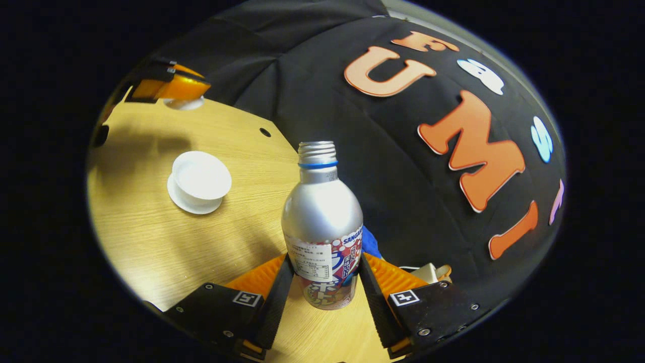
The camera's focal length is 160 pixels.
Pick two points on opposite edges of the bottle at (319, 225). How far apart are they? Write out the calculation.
Real size ~ 5.6 cm
Opposite edges: (281, 225), (363, 225)
Apparent size = 363 - 281 = 82 px
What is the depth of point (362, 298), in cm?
29.6
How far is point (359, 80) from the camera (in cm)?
43.7
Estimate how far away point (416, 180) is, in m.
0.417
